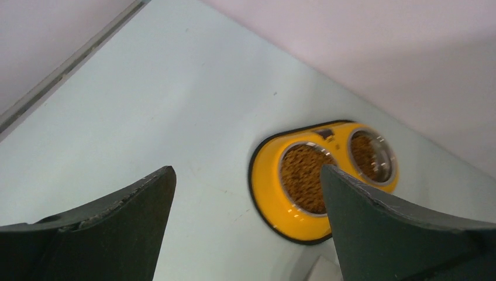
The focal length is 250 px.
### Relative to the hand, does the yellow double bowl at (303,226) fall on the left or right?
right

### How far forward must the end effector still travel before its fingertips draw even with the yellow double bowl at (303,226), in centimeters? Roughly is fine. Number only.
8

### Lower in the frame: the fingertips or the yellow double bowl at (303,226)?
the yellow double bowl at (303,226)

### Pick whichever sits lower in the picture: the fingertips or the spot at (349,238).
the spot at (349,238)

